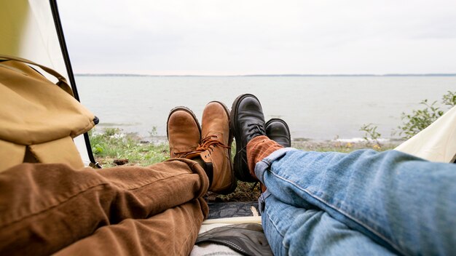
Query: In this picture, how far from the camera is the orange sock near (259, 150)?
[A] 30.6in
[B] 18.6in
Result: A
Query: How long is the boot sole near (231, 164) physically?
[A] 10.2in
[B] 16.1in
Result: A
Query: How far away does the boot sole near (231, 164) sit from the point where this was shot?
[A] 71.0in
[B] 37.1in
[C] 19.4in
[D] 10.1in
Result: B
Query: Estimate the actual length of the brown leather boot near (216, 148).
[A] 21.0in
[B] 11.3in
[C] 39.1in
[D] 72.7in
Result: B
